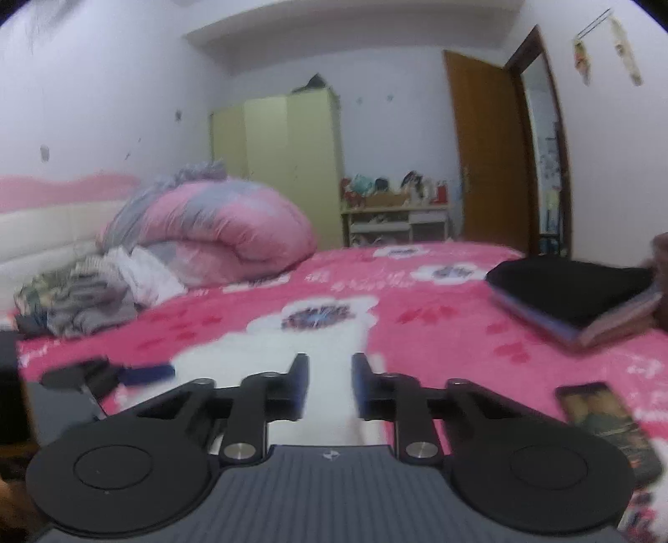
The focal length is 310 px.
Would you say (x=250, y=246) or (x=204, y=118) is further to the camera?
(x=204, y=118)

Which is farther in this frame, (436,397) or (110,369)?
(110,369)

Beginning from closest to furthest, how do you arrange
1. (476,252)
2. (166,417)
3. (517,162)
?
(166,417), (476,252), (517,162)

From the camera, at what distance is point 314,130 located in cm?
223.8

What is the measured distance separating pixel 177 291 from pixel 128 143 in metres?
1.300

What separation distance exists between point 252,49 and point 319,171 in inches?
65.77

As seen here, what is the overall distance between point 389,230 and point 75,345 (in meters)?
2.161

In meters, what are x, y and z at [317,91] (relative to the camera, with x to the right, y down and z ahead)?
(-0.106, -1.551, 2.135)

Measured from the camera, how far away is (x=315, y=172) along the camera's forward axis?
7.596 ft

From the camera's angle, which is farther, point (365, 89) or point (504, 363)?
point (365, 89)

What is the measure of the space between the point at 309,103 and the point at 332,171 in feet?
2.004

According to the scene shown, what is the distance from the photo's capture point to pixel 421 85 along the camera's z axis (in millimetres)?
2290

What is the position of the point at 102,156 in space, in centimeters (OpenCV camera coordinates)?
(-127.9, -73.0, 127.9)

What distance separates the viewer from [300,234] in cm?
112.9

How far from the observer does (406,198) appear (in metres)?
2.282

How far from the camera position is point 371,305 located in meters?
0.640

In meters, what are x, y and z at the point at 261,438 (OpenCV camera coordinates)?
(-0.015, 0.033, 0.061)

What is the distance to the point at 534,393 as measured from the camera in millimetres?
272

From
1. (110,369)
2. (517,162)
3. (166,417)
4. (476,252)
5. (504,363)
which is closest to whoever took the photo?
(166,417)

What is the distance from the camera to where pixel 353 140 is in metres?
2.543

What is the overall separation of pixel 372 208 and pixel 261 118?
1171mm

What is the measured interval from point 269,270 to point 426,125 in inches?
86.04

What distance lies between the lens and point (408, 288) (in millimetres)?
727
